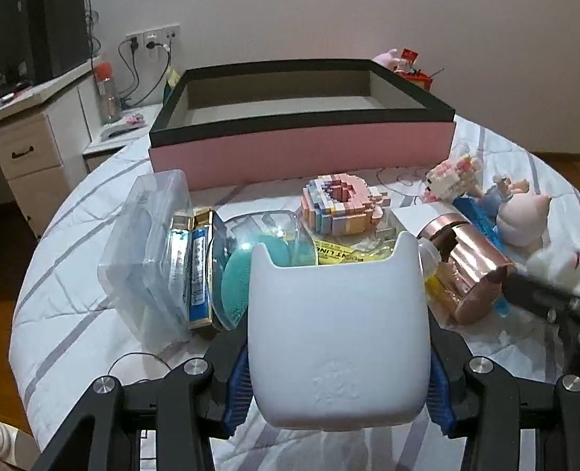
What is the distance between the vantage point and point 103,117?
1152 millimetres

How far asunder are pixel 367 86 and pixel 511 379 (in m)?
0.473

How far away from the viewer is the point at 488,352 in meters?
0.144

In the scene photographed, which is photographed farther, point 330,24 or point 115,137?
point 330,24

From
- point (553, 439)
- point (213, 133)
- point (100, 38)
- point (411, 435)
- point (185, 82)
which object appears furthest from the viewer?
point (100, 38)

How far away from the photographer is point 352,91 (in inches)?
17.69

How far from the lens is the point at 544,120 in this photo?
1582 millimetres

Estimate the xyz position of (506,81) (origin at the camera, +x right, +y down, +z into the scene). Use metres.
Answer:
(1.209, -0.881, 1.399)

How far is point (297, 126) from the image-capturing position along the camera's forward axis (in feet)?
0.828

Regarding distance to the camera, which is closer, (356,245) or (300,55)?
(356,245)

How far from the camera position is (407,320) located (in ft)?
0.251

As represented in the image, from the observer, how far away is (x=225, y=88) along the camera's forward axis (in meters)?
0.424

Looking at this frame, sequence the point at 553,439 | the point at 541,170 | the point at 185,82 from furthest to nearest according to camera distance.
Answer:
the point at 185,82 → the point at 541,170 → the point at 553,439

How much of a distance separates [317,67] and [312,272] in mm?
432

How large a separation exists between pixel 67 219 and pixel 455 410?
30.6 cm

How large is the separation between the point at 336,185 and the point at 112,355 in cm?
19.0

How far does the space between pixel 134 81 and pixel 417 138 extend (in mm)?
1356

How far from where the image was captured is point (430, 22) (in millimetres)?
1182

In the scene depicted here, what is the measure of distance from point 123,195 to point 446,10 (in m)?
1.606

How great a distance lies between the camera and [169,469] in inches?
1.84

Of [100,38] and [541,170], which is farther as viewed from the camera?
[100,38]

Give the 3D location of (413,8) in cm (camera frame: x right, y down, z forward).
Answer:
(52.9, -103.4, 113.6)

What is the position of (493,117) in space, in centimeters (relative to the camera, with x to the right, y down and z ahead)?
(118.3, -69.6, 155.0)
